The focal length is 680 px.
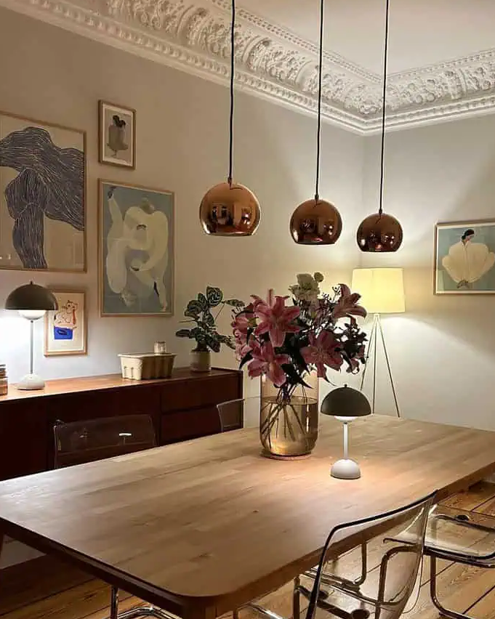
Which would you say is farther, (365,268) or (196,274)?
(365,268)

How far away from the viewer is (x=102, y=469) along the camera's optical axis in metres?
2.19

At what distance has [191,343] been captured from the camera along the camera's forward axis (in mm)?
4227

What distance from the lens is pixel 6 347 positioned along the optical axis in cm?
329

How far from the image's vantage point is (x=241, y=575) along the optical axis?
1.44 m

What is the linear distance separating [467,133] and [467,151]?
13cm

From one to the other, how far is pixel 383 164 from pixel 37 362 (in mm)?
3282

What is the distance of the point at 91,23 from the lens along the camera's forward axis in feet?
11.6

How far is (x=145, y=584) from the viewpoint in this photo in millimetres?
1416

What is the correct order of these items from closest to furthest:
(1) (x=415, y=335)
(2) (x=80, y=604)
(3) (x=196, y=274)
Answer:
1. (2) (x=80, y=604)
2. (3) (x=196, y=274)
3. (1) (x=415, y=335)

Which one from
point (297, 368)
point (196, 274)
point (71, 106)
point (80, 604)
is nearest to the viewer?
point (297, 368)

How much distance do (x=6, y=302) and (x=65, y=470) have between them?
1156 mm

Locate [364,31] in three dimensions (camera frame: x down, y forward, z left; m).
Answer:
(-1.72, 4.22, -0.72)

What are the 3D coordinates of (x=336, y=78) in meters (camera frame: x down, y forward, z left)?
(-1.69, 5.00, -0.66)

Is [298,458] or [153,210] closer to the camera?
[298,458]

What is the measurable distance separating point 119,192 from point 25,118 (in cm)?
65

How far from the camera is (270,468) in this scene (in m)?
2.25

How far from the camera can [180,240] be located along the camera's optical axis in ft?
13.5

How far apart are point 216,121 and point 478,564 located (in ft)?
9.94

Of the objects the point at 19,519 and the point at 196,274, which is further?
the point at 196,274

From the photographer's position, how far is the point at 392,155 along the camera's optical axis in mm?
5422

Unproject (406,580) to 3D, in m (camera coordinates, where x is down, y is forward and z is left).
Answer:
(0.71, 1.78, -0.42)

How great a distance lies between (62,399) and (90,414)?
17 cm
